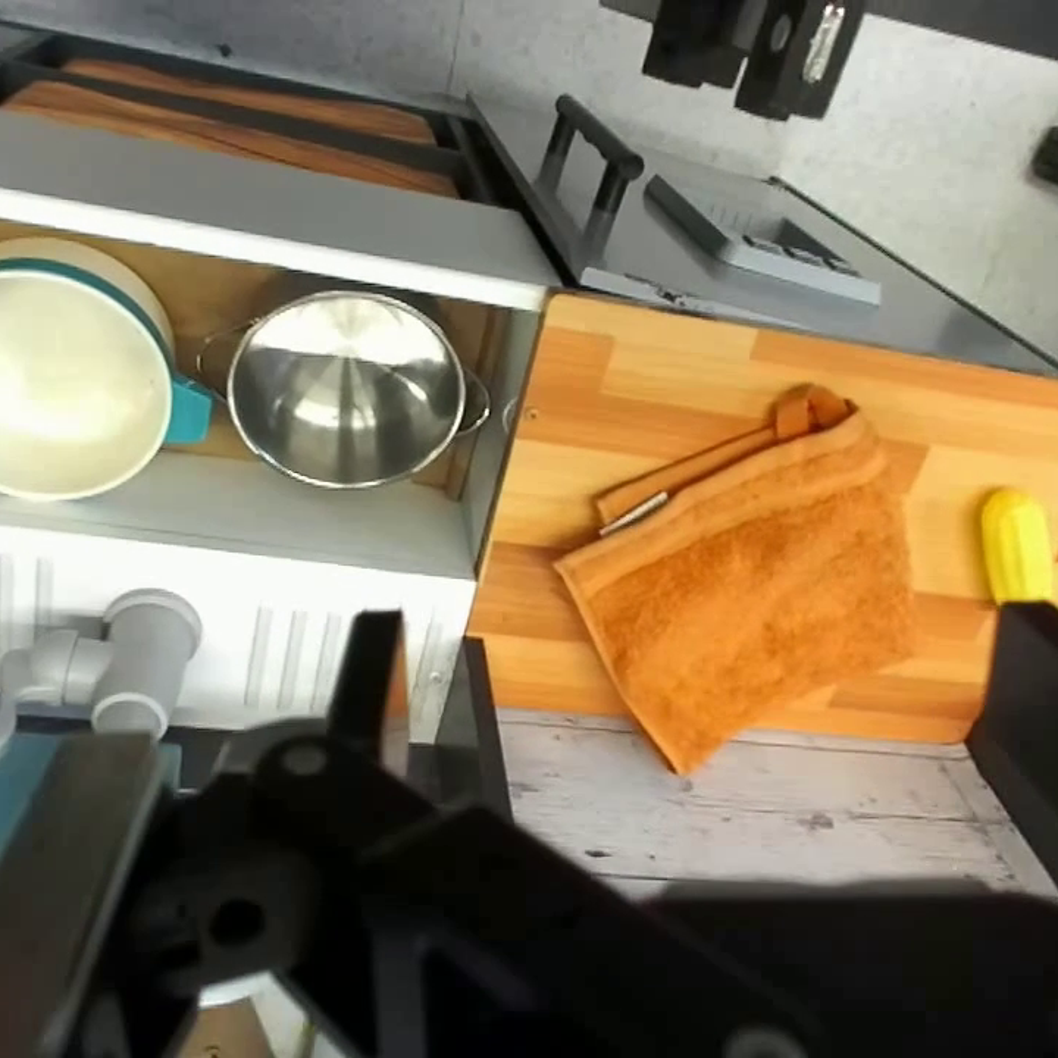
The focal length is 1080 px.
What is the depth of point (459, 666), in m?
0.60
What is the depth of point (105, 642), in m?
0.51
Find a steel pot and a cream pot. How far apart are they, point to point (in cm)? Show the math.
Steel pot: at (346, 391), depth ~ 59.3 cm
Cream pot: at (34, 382), depth ~ 56.7 cm
Gap in the image plane ~ 15.9 cm
Depth gap = 59.3 - 56.7 = 2.6 cm
Straight-line distance = sqrt(gap in the image plane**2 + depth gap**2) = sqrt(15.9**2 + 2.6**2) = 16.1 cm
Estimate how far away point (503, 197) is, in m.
0.69
